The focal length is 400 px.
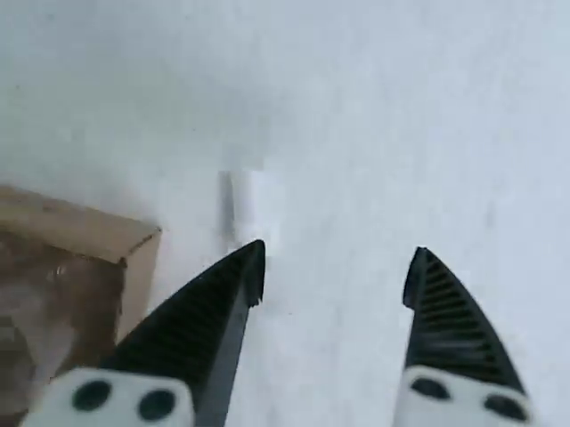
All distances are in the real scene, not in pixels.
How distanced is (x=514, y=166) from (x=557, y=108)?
0.112ft

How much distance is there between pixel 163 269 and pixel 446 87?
165 millimetres

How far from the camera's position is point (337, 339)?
21.2 cm

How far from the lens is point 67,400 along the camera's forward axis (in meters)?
0.072

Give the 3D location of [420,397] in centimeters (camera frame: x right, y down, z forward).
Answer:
(2.6, 3.4, 7.4)

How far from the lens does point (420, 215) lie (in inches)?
7.96

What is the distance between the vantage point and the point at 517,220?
203 millimetres

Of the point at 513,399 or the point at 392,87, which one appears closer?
the point at 513,399

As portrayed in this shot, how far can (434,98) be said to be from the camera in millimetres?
194

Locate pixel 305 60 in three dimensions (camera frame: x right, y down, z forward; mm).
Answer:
(12, -70, 192)

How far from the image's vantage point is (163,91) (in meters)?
0.193

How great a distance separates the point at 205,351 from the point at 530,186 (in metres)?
0.183

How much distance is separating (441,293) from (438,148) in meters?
0.110

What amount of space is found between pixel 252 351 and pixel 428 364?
0.142 metres

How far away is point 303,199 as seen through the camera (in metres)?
0.200

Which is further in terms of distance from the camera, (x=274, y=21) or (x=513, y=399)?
(x=274, y=21)

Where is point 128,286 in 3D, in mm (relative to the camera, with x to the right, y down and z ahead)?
(-61, 31, 165)

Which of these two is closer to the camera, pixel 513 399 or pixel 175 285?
pixel 513 399

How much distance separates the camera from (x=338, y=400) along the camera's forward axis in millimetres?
217

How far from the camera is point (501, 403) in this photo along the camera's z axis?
7.4 cm

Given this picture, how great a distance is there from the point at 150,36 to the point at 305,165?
0.094 m
